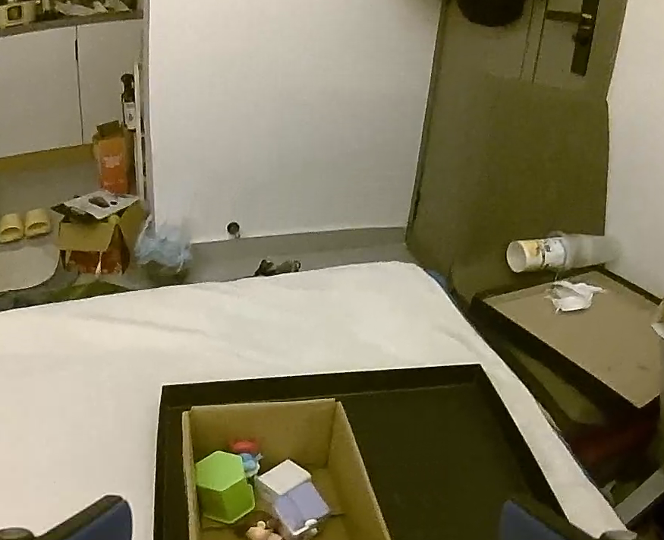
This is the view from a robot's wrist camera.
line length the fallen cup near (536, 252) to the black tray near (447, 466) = 0.561 meters
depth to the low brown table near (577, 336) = 0.903 meters
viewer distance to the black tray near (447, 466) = 0.618 meters
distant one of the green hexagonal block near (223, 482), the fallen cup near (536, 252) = the fallen cup
